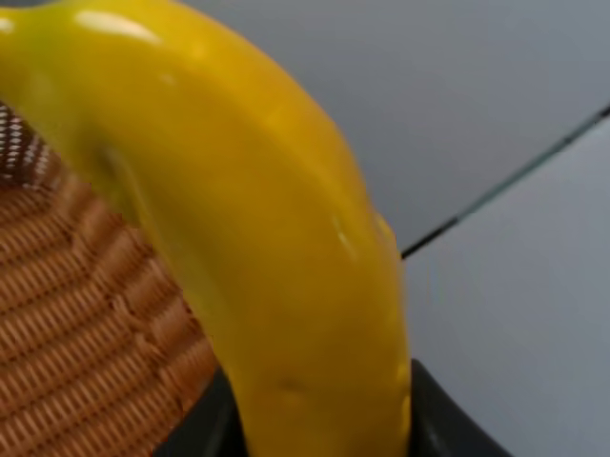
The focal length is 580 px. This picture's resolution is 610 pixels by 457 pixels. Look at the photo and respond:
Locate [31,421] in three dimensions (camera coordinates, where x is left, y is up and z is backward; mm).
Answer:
(143, -100, -304)

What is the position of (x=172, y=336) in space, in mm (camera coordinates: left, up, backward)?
(81, -65, -352)

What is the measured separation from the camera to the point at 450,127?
45.2 cm

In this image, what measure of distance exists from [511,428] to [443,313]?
0.317ft

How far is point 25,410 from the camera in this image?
305mm

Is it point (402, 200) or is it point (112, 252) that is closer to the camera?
point (112, 252)

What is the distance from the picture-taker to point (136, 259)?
358mm

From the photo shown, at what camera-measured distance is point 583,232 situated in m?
0.423

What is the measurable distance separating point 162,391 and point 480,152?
0.943 ft

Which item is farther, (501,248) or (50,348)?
(501,248)

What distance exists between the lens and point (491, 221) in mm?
447

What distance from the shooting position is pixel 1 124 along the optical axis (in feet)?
1.114

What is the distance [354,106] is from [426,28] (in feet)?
0.262

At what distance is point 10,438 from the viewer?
29.7cm

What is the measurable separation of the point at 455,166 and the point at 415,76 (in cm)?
7.7

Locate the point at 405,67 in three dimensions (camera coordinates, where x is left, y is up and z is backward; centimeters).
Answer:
(-7.7, 12.8, -45.7)

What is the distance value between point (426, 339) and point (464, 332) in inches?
1.15

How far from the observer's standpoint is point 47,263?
341 millimetres

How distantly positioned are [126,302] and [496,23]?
32.3cm

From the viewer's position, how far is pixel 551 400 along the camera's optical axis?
430 millimetres
